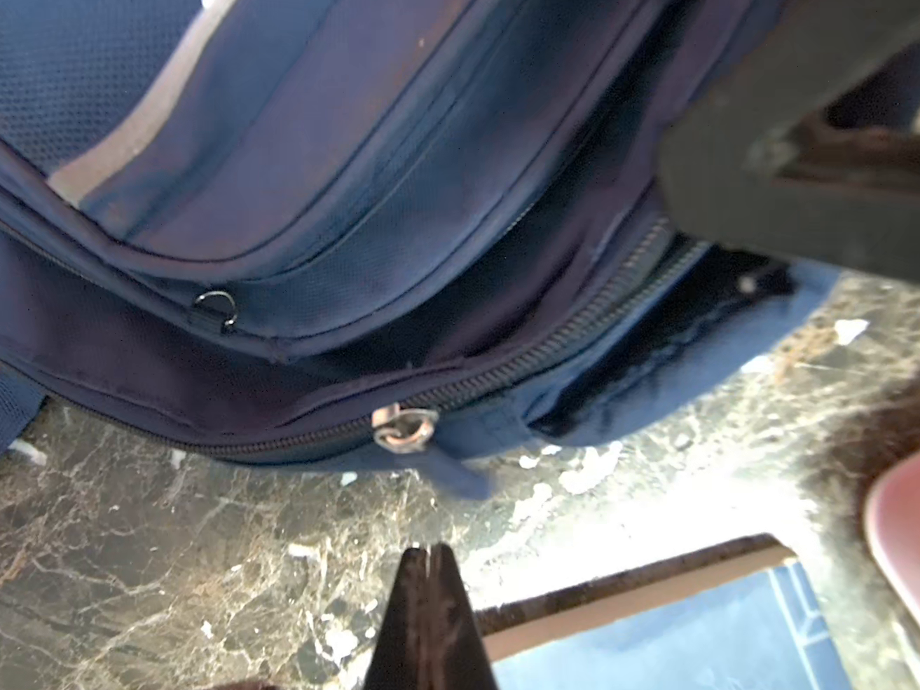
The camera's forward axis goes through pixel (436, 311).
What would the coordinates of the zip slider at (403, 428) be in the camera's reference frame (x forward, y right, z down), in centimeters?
(9.8, -0.5, 2.4)
